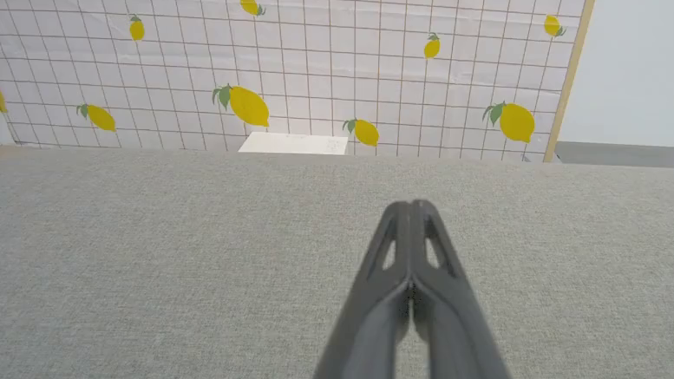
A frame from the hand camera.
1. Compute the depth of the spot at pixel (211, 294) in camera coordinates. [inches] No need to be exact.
11 inches
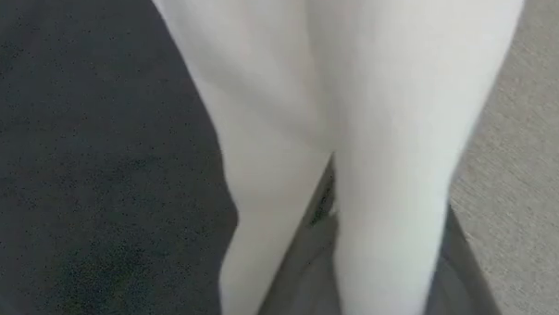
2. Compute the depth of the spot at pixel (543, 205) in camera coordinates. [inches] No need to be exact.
8 inches
